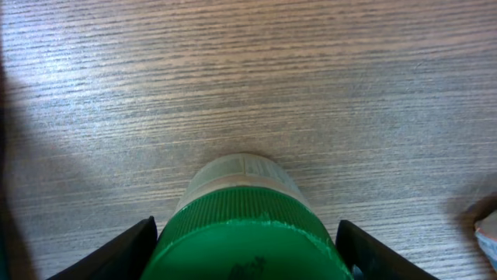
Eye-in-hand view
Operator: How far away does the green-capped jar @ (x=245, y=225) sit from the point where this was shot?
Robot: 6.6 centimeters.
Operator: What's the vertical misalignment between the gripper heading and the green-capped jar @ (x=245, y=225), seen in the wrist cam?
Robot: Looks like 2.3 centimeters up.
